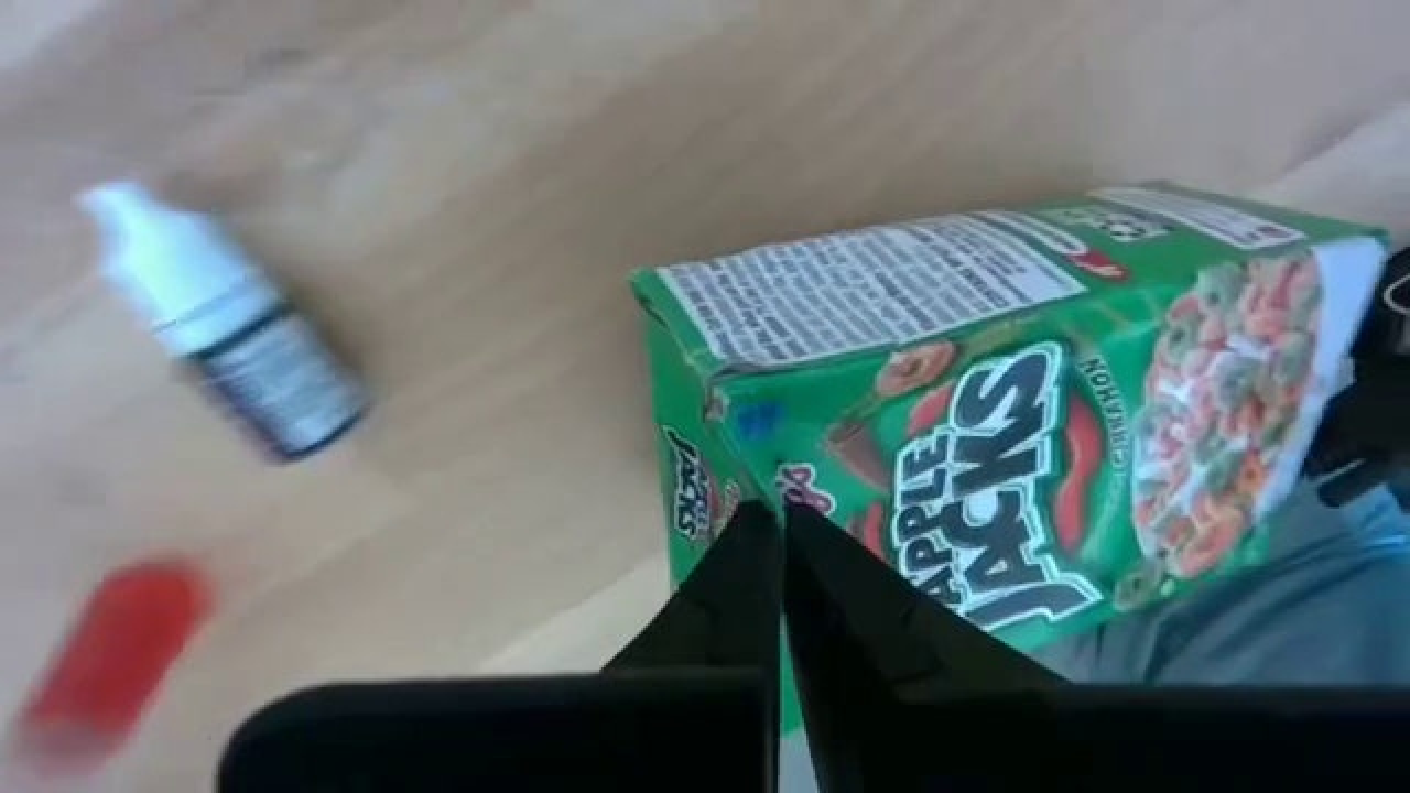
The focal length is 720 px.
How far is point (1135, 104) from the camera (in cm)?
15.1
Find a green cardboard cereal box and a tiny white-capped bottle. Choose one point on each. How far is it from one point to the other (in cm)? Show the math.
Green cardboard cereal box: at (1025, 382), depth ≈ 10.8 cm
Tiny white-capped bottle: at (228, 327), depth ≈ 11.2 cm
Gap in the image plane ≈ 12.5 cm
Depth gap = 11.2 − 10.8 = 0.4 cm
Total distance = √(gap in the image plane² + depth gap²) = √(12.5² + 0.4²) = 12.5 cm
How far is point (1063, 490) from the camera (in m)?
0.121
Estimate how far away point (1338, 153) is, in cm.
17.1
